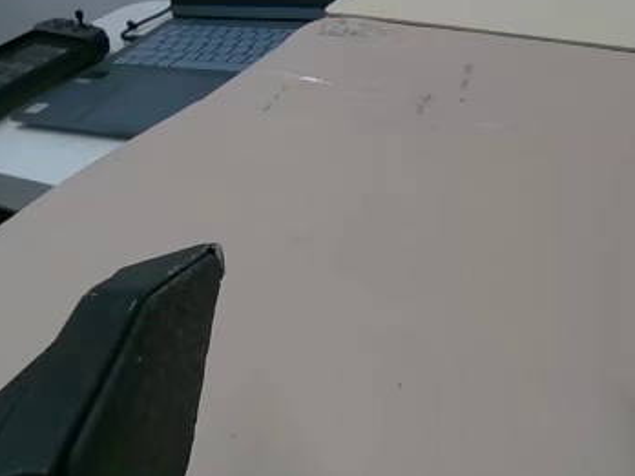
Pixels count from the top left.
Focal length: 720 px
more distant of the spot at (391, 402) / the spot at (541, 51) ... spot at (541, 51)
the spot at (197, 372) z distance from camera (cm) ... 10
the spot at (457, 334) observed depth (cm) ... 16
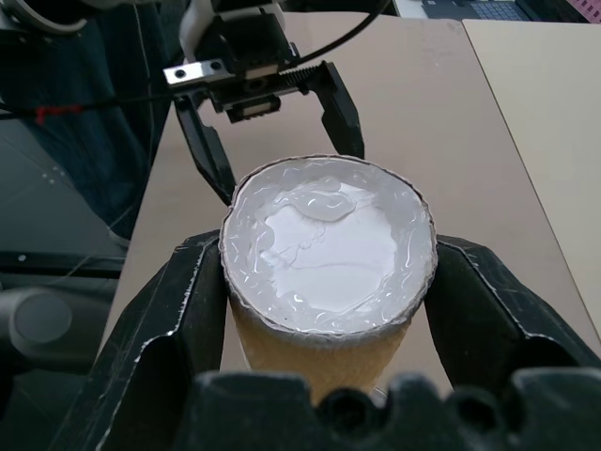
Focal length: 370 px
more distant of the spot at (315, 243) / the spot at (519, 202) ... spot at (519, 202)
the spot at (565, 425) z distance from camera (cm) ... 5
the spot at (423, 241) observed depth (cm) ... 9
